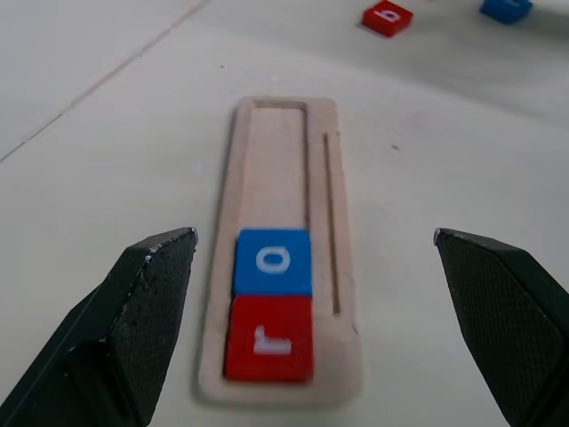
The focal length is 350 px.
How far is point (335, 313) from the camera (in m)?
0.136
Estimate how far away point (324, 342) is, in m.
0.129
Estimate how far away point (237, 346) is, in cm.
12.1
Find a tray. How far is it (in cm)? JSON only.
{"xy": [284, 178], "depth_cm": 17.5}
